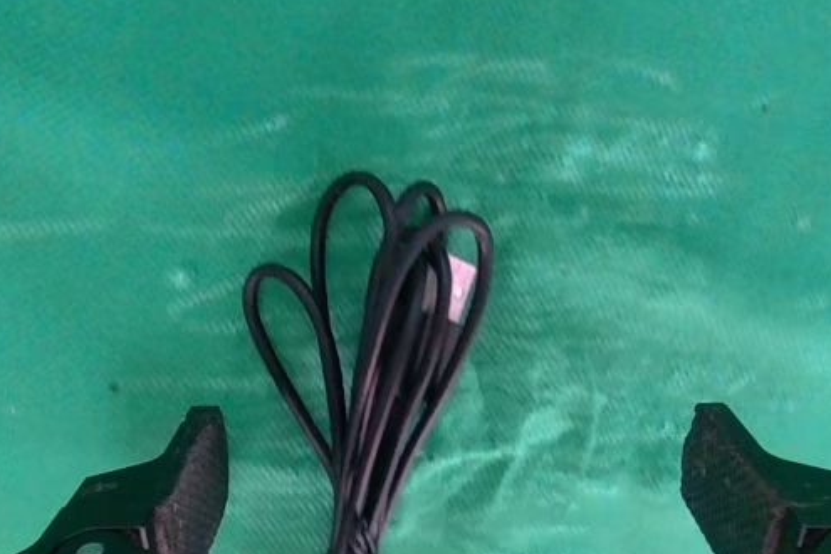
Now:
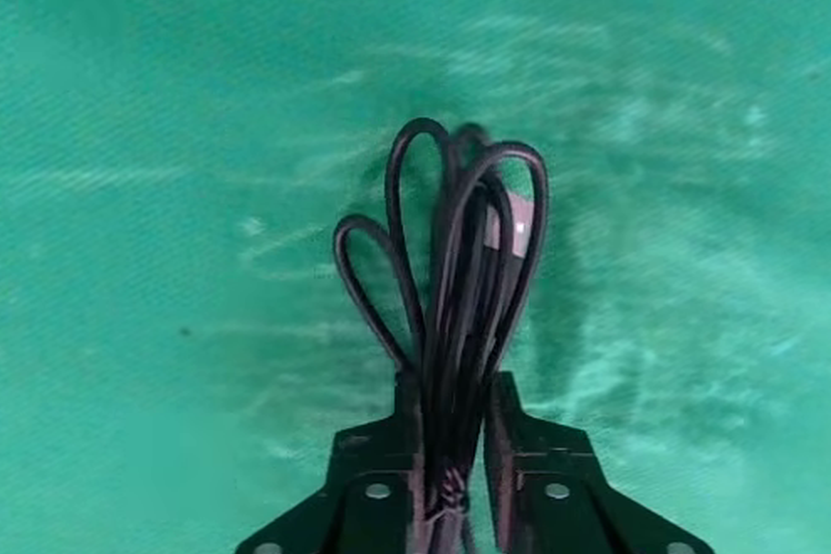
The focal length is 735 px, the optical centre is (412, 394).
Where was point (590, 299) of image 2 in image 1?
[536, 345]
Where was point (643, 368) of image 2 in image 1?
[593, 411]
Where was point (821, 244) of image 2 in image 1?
[776, 281]
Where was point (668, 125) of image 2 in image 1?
[614, 163]
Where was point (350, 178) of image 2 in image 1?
[280, 228]
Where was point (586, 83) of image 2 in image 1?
[527, 122]
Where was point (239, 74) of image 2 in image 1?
[158, 121]
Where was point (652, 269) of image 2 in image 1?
[600, 311]
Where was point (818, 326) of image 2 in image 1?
[774, 364]
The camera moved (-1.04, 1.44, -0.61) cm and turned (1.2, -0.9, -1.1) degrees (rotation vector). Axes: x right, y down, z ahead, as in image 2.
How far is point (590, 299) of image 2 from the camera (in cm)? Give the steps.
Same point in image 1: (536, 345)
Lens distortion: small
Without the rotation = (536, 345) rotated by (-1.2, 0.9, 1.1) degrees = (549, 363)
Parallax in y = 363 - 299 = 64 px
Pixels from centre = 363 - 394 = -31 px
Depth = (focal length · move down - pixels from centre · move ahead) / parallax = (735 · 1.44 - (-31) · (-0.61)) / 64 = (1058.4 - 18.91) / 64 = 1039.49 / 64 = 16.2 cm
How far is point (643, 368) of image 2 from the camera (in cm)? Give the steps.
Same point in image 1: (593, 411)
Lens distortion: small
Without the rotation = (593, 411) rotated by (-1.2, 0.9, 1.1) degrees = (605, 430)
Parallax in y = 430 - 368 = 62 px
Pixels from centre = 430 - 394 = 36 px
Depth = (focal length · move down - pixels from centre · move ahead) / parallax = (735 · 1.44 - 36 · (-0.61)) / 62 = (1058.4 - (-21.96)) / 62 = 1080.36 / 62 = 17.4 cm
